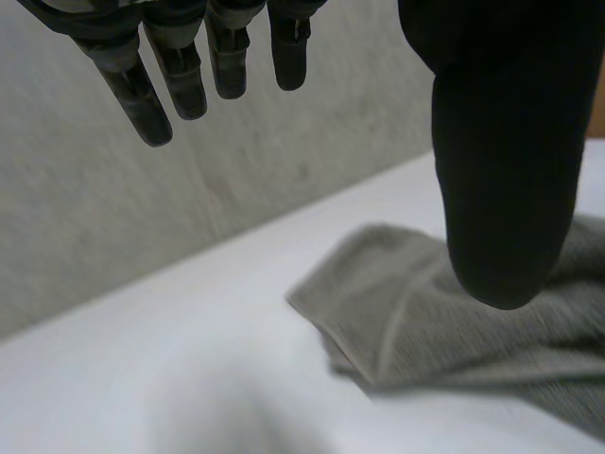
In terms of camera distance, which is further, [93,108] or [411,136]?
[411,136]

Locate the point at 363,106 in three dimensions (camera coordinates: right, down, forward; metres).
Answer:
(0.132, -0.273, 0.817)

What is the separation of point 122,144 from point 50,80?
0.409 feet

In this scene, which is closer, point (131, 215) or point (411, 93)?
point (131, 215)

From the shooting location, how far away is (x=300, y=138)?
75.5 cm

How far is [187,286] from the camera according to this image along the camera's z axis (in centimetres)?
59.1

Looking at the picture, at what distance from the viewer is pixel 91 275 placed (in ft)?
2.011

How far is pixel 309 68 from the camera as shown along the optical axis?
2.414ft

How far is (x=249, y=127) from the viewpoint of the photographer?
2.291 ft

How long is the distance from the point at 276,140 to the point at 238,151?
3.21 inches

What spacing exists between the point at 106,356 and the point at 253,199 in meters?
0.370

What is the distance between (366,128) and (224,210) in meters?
0.370

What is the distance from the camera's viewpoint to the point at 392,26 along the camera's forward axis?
2.645 ft

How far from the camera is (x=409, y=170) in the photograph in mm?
850

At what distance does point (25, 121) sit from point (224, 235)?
1.152 feet

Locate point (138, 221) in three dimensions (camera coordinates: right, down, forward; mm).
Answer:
(-282, -14, 633)

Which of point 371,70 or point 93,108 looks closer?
point 93,108

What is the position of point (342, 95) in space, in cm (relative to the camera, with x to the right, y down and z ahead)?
(8.3, -28.6, 78.5)

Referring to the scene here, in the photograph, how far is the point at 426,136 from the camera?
3.052 ft

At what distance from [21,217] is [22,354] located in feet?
0.655

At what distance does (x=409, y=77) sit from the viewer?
2.831 ft
